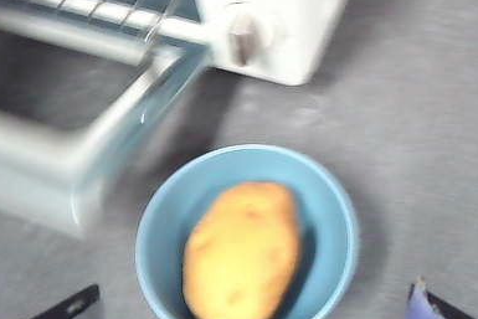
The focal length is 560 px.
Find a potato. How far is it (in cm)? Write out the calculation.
Position in the image: (243, 243)
Edge pixels: (193, 232), (290, 278)
Span in the image = √((290 - 193)² + (278 - 232)²) = 107 px
Physical span ≈ 6.1 cm
Depth = focal length · physical span / span in the image = 560 · 6.1 / 107 = 31.9 cm
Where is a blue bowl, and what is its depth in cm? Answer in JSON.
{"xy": [184, 199], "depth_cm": 34.3}
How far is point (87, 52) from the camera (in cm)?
45.0
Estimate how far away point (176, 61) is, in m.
0.38
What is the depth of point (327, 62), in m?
0.42
